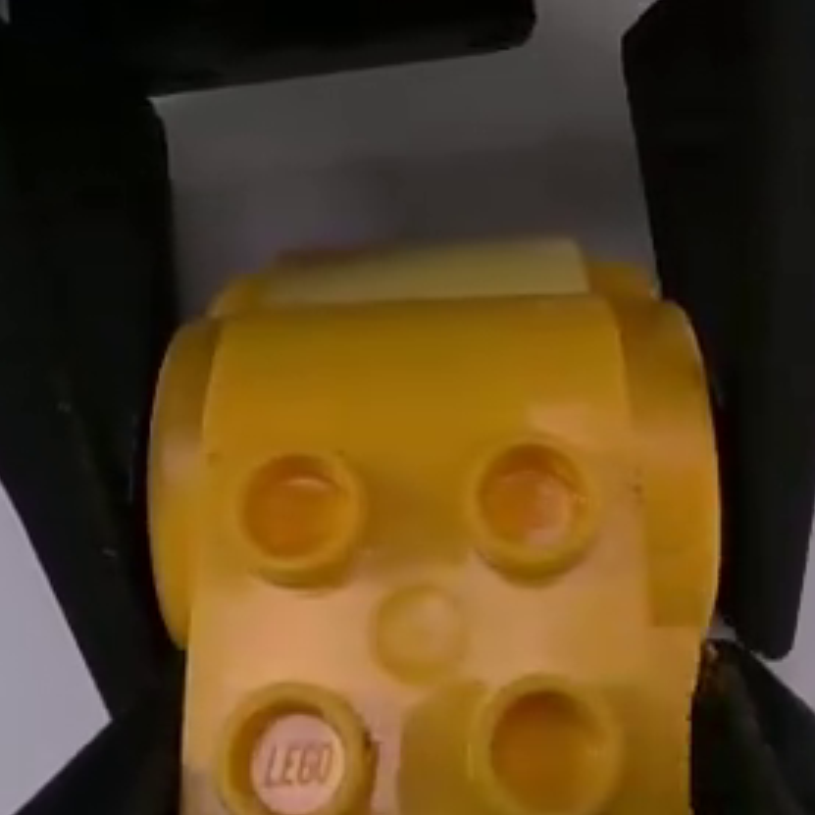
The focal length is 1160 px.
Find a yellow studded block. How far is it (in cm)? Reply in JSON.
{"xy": [436, 516], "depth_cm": 7.9}
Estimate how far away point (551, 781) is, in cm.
7.3
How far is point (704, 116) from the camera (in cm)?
11.0
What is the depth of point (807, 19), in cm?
9.3
